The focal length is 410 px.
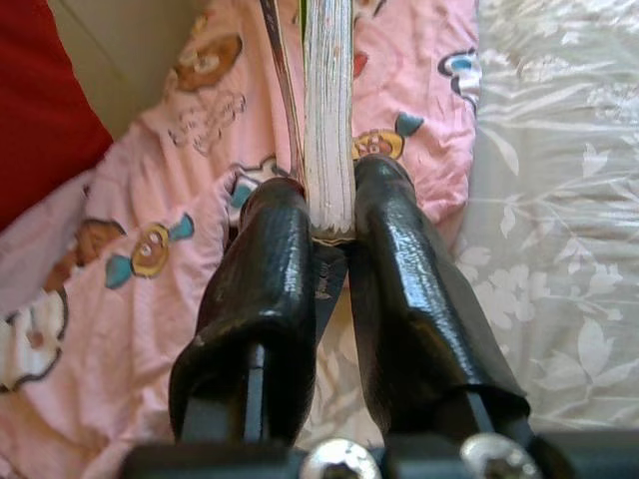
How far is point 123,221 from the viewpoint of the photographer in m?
0.59

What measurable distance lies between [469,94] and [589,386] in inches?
14.74

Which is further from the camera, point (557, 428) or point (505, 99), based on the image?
point (505, 99)

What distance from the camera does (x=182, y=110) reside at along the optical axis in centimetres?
74.8

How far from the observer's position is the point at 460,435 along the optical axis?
0.207 feet

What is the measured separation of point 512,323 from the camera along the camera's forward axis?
37.3 cm

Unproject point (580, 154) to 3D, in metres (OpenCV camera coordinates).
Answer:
(0.315, -0.097, 0.463)

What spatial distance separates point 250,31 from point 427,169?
0.57 metres

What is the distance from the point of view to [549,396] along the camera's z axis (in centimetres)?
33.1

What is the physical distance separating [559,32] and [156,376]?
722 mm

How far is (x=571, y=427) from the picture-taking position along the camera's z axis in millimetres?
315

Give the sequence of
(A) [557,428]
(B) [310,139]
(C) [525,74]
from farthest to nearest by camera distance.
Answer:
(C) [525,74] → (A) [557,428] → (B) [310,139]

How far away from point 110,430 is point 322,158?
401 millimetres

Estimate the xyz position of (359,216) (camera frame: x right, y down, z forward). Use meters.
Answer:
(0.009, -0.004, 0.075)

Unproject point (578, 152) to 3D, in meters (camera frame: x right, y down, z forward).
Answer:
(0.315, -0.100, 0.465)

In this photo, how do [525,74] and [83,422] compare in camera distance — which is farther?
[525,74]

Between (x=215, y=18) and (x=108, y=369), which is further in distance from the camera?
(x=215, y=18)

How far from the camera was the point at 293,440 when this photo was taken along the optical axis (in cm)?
7.9

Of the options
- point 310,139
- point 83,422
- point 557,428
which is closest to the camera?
point 310,139

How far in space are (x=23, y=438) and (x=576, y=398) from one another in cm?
52.8

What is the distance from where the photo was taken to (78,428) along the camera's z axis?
0.39m

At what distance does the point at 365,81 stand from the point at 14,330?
584 millimetres

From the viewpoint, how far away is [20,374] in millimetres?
436
